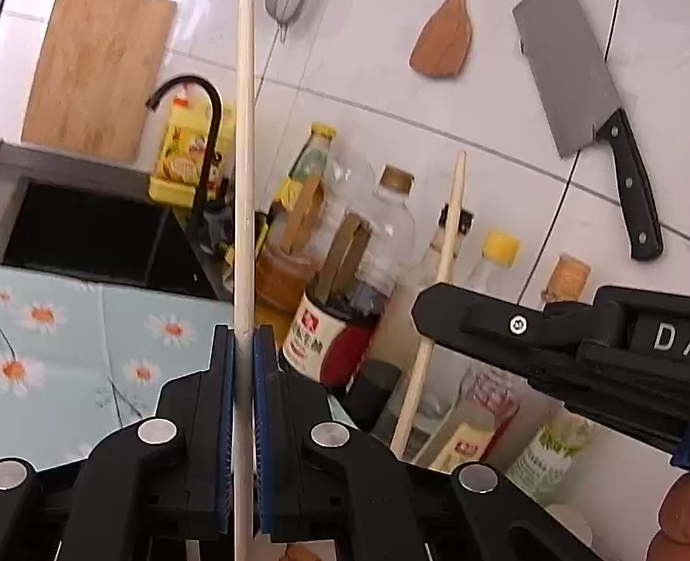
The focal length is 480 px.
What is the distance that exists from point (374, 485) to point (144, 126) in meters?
1.005

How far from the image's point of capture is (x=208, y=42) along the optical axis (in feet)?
2.958

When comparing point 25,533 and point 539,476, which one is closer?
point 25,533

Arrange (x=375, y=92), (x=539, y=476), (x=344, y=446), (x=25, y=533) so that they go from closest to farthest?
(x=25, y=533), (x=344, y=446), (x=539, y=476), (x=375, y=92)

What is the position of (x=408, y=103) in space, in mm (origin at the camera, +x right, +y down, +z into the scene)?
(89, -228, 596)

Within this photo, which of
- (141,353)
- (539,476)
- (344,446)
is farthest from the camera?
(141,353)

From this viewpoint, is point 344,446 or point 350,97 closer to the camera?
point 344,446

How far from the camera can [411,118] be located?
587mm

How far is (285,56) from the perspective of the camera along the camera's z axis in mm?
921

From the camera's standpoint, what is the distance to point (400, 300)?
1.549 ft

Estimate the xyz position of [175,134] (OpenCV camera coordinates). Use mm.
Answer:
(-347, -302, 911)

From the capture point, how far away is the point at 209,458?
0.077 m

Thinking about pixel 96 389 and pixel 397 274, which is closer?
pixel 96 389

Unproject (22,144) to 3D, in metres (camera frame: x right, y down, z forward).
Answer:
(-0.659, -0.272, 0.792)

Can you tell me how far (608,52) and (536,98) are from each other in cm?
9.5

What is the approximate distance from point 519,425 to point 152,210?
0.831 m

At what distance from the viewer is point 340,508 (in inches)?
2.91

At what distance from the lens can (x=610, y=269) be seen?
36.3 cm

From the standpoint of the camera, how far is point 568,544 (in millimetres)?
60

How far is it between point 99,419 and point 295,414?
0.339 m

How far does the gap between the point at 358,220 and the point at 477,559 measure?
1.430 feet

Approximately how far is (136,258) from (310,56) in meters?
0.557

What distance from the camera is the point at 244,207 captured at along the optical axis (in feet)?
0.423
